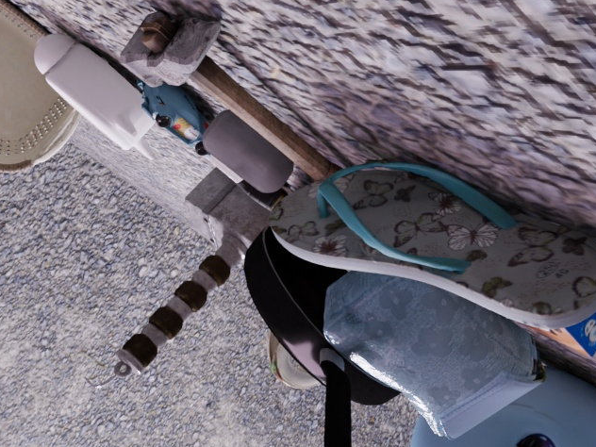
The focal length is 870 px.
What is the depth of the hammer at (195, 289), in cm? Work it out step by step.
Edges: (243, 189), (114, 376)
Real span across the view ≈ 27.5 cm
Span in pixels = √((243 - 114)² + (376 - 189)²) = 227 px
Depth = focal length × real span / span in pixels = 870 × 27.5 / 227 = 105.4 cm
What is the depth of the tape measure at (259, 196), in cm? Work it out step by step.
Edges: (237, 185), (286, 195)
Real span across the view ≈ 5.9 cm
Span in pixels = √((286 - 237)² + (195 - 185)²) = 50 px
Depth = focal length × real span / span in pixels = 870 × 5.9 / 50 = 102.7 cm
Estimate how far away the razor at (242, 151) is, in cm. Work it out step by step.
Edges: (208, 125), (282, 186)
Real span across the view ≈ 9.5 cm
Span in pixels = √((282 - 208)² + (186 - 125)²) = 96 px
Depth = focal length × real span / span in pixels = 870 × 9.5 / 96 = 86.1 cm
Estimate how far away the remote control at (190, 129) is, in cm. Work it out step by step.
Edges: (157, 115), (243, 180)
Real span across the view ≈ 11.4 cm
Span in pixels = √((243 - 157)² + (180 - 115)²) = 108 px
Depth = focal length × real span / span in pixels = 870 × 11.4 / 108 = 91.8 cm
